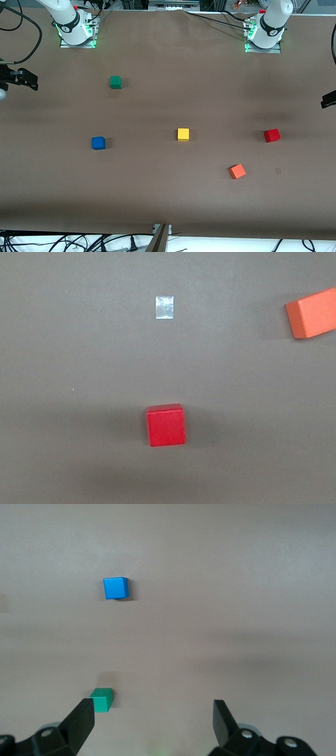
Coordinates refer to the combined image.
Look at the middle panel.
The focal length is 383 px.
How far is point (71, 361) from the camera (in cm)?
54.4
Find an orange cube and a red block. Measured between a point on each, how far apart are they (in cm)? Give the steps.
Orange cube: pixel (315, 314), depth: about 47.5 cm
Red block: pixel (165, 424), depth: about 51.7 cm
Gap across the image: about 23.2 cm
Depth gap = 51.7 - 47.5 = 4.2 cm
Distance = sqrt(gap across the image^2 + depth gap^2) = sqrt(23.2^2 + 4.2^2) = 23.6 cm
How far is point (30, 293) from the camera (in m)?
0.524
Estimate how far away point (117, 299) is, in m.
0.523
